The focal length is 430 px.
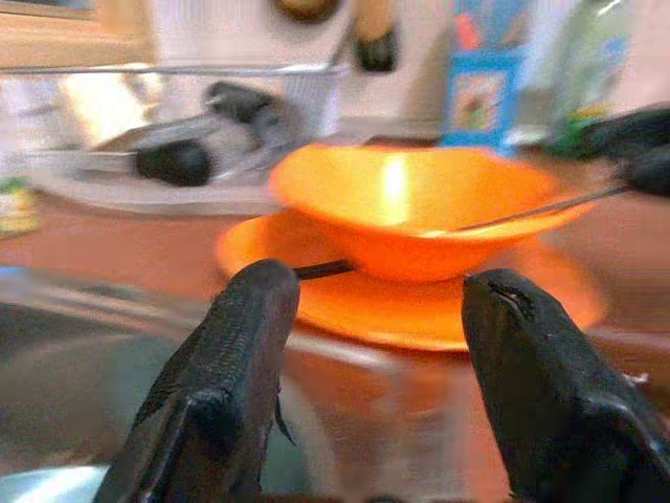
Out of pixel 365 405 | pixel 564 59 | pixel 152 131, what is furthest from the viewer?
pixel 564 59

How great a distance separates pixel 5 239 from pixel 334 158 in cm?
27.6

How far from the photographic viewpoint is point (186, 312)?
24.6 centimetres

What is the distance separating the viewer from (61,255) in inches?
12.49

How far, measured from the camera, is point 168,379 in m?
0.063

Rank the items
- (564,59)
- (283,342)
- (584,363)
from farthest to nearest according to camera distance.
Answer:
1. (564,59)
2. (283,342)
3. (584,363)

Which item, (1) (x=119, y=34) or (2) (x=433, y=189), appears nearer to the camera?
(2) (x=433, y=189)

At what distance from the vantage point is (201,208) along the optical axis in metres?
0.383

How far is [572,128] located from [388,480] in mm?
609

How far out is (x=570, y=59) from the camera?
578 millimetres

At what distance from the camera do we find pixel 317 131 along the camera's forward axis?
0.629 metres

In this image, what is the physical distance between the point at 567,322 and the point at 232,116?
0.604 meters

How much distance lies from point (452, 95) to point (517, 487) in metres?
0.619

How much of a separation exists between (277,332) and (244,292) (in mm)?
10

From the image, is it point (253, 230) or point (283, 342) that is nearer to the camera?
point (283, 342)

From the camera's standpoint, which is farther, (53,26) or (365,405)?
(53,26)

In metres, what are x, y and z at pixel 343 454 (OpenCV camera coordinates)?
(0.002, 0.078, 0.162)

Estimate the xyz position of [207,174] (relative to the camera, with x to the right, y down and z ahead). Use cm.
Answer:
(-12.0, -7.1, 38.8)

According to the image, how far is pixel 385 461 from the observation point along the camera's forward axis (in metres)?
0.157

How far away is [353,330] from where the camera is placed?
0.698ft

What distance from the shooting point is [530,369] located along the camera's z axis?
70mm

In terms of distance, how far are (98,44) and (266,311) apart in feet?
2.189

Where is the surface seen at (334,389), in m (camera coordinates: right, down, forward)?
(-0.002, 0.062, 0.191)
